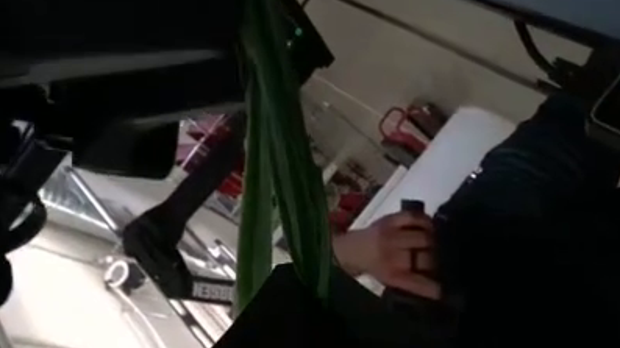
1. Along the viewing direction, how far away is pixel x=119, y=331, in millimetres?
I'd estimate 3340 millimetres.
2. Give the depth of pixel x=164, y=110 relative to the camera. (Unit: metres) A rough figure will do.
Looks like 0.16 metres.
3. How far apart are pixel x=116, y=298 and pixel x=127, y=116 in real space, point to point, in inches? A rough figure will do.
Somewhere around 151 inches.
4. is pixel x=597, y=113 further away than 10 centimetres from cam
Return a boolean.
True
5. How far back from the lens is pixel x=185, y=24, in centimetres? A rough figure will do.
10 centimetres from the camera.
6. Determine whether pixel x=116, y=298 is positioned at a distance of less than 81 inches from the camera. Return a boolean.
False
